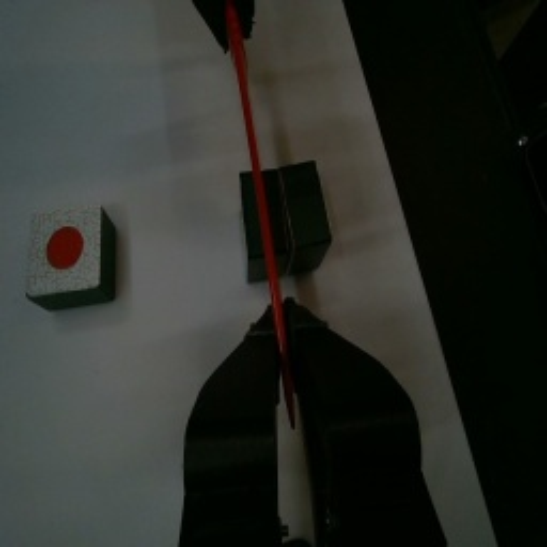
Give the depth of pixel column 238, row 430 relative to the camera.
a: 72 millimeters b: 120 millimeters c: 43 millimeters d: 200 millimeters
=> a
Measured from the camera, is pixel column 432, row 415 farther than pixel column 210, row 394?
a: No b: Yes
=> b
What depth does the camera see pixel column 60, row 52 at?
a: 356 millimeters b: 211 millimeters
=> b
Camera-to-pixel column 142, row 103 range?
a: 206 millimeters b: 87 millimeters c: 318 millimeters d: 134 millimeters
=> a
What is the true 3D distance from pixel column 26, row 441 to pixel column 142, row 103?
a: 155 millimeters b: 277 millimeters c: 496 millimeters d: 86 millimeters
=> a
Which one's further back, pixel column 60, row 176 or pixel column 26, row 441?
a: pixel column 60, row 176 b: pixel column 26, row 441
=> a
